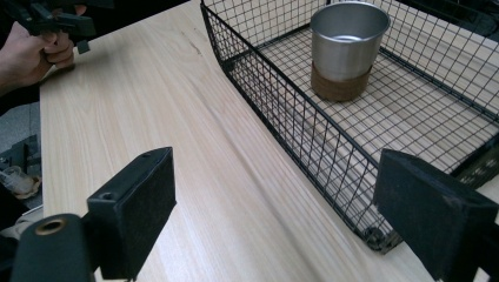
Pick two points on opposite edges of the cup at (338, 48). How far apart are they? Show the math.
True size ≈ 6.6 cm
Endpoints: (312, 48), (379, 48)
Size in the image = 379 − 312 = 67 px
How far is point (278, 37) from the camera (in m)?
0.416
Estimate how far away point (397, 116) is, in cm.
29.3
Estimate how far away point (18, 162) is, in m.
1.128
